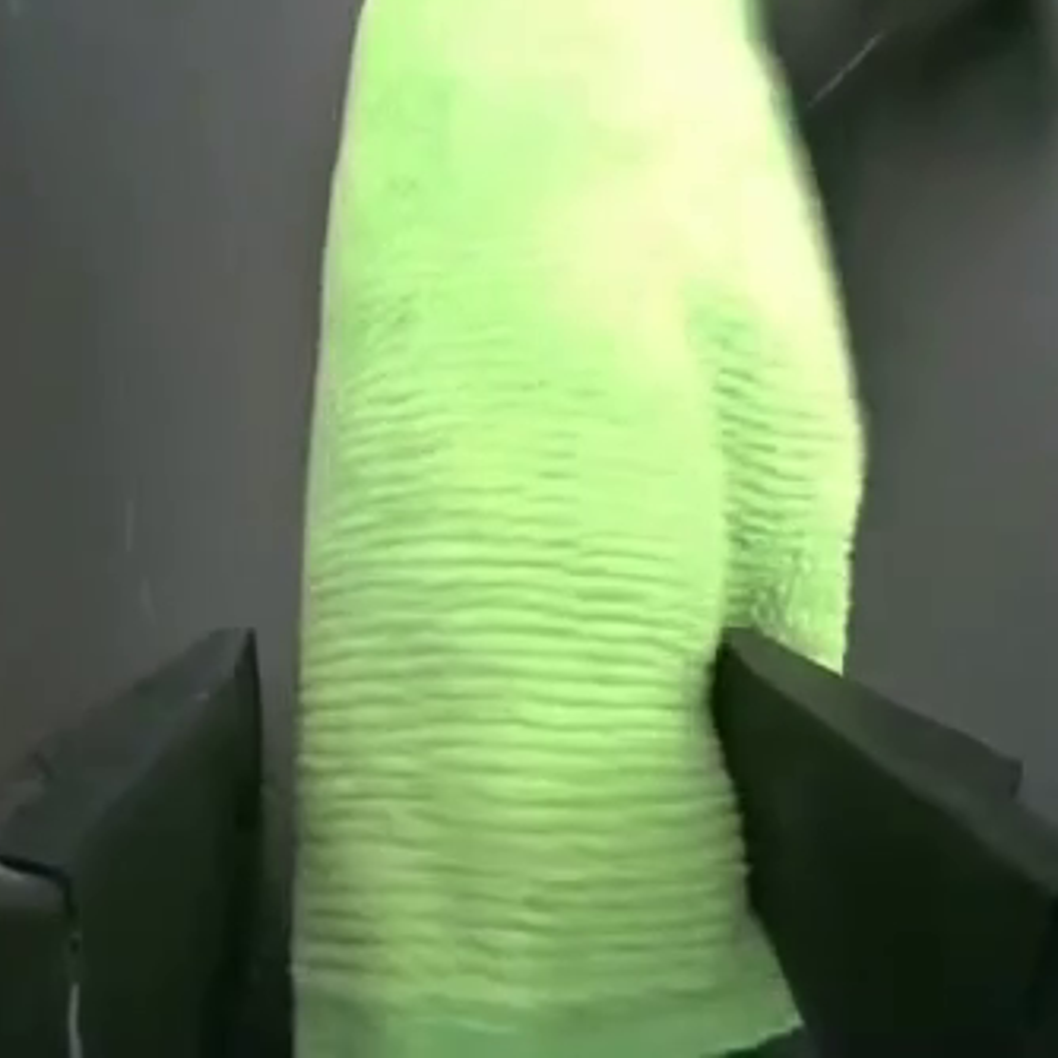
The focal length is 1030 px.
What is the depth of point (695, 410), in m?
0.11
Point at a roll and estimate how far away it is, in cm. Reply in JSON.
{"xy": [546, 489], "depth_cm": 10.1}
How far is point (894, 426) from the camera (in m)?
0.15
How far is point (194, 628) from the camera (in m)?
0.13
